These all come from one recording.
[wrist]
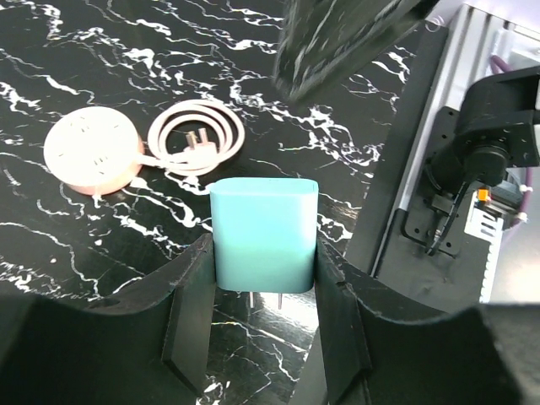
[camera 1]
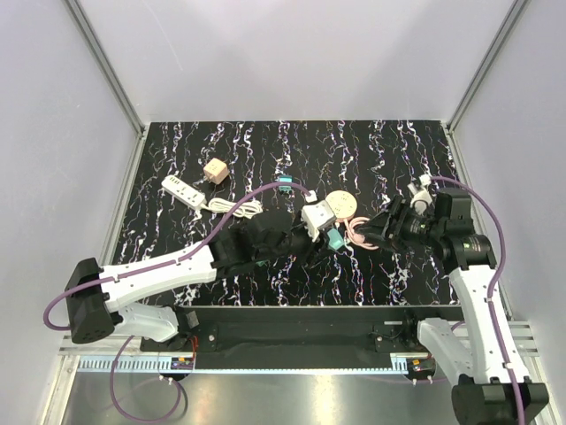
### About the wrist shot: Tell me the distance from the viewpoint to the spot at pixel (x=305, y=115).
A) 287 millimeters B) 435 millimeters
B

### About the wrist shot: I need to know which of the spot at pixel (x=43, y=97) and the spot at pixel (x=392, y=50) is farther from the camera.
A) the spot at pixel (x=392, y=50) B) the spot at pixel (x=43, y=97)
A

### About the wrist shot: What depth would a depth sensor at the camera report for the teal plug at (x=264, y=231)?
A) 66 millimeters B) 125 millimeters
B

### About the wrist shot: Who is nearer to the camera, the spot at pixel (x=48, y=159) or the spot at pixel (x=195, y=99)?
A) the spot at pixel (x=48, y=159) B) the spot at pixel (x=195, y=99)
A

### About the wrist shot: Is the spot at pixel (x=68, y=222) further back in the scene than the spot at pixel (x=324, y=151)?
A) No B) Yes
A

